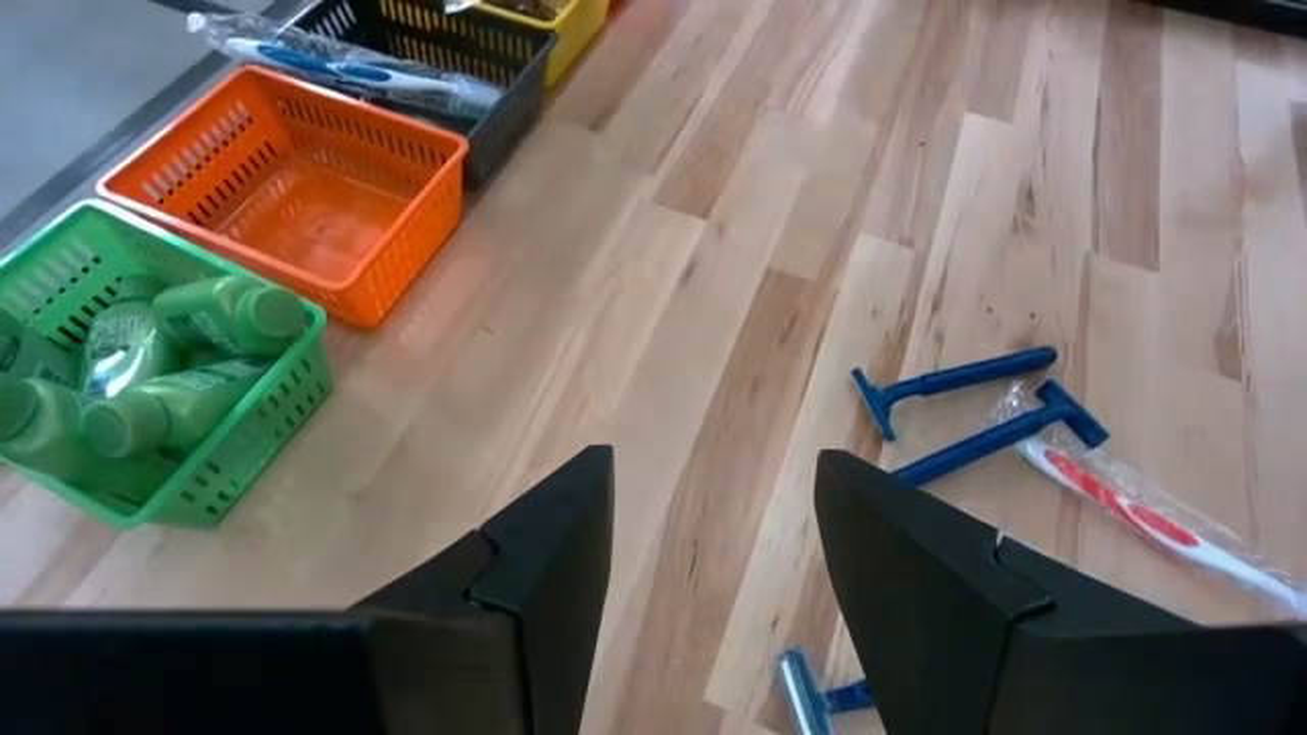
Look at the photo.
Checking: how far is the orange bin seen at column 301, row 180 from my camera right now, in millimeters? 406 mm
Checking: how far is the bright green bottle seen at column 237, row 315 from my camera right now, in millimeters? 277 mm
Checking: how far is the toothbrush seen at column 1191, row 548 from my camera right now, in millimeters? 304 mm
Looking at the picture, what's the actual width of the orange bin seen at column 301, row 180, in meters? 0.154 m
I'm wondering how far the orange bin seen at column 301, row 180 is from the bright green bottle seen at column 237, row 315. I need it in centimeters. 16.6 cm
